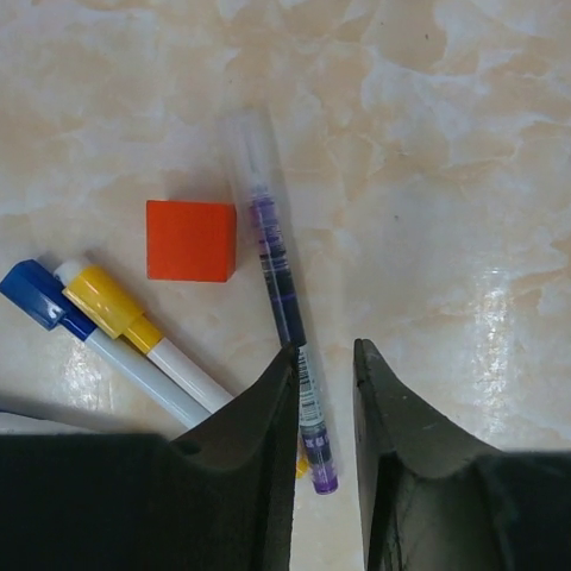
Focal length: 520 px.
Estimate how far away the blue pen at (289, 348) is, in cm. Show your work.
Actual span ≈ 14.4 cm
Opposite edges: (242, 111), (318, 493)
Span in pixels = √((318 − 242)² + (493 − 111)²) = 389 px
Distance = focal length × actual span ÷ span in pixels = 520 × 14.4 ÷ 389 = 19.2 cm
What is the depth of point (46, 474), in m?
0.03
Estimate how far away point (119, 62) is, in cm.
17.4
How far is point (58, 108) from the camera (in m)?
0.18
